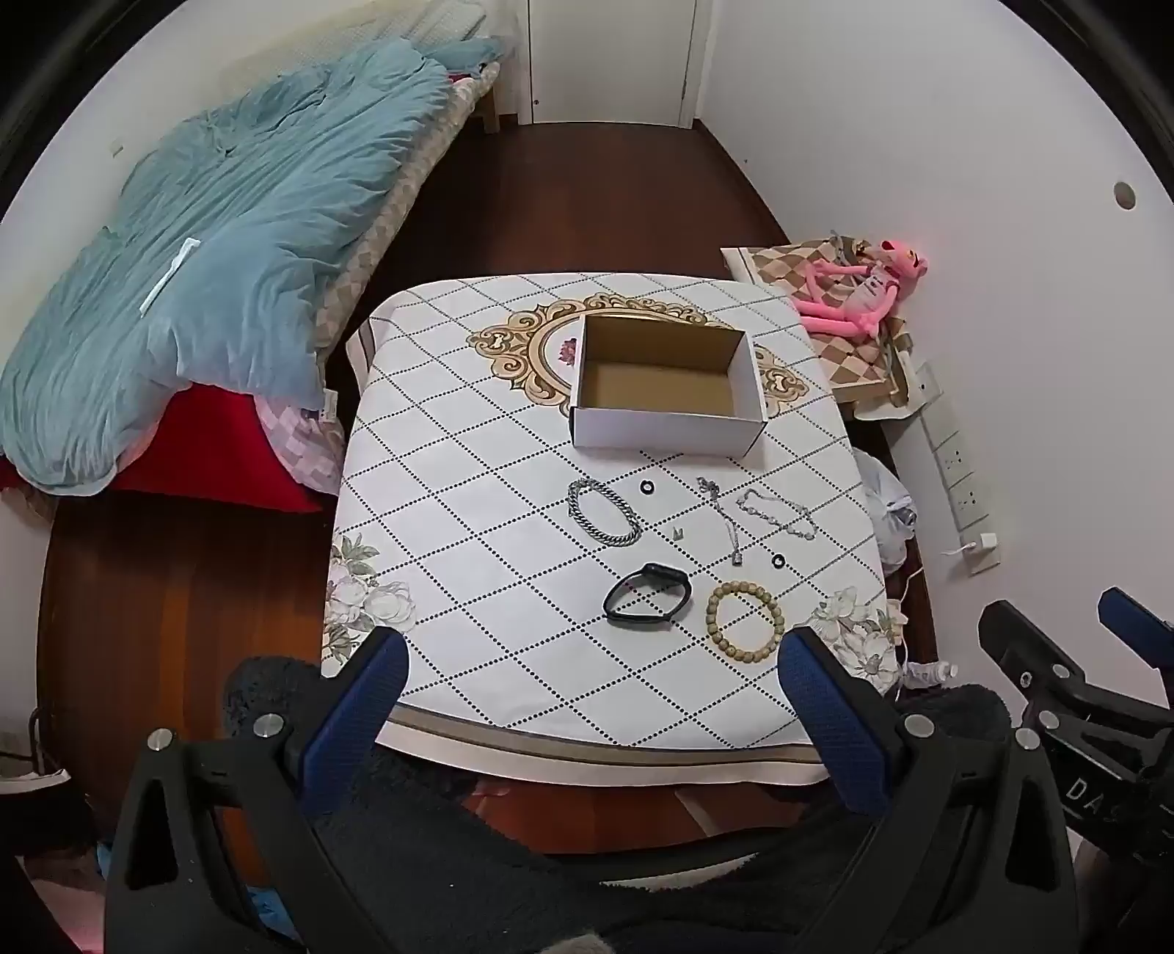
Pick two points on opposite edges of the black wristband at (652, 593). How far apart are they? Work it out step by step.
Physical size ≈ 7.6 cm
Opposite edges: (608, 593), (690, 593)
Size in pixels = 690 - 608 = 82 px
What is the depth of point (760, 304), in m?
0.562
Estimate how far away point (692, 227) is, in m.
1.354
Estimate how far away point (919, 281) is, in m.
0.697
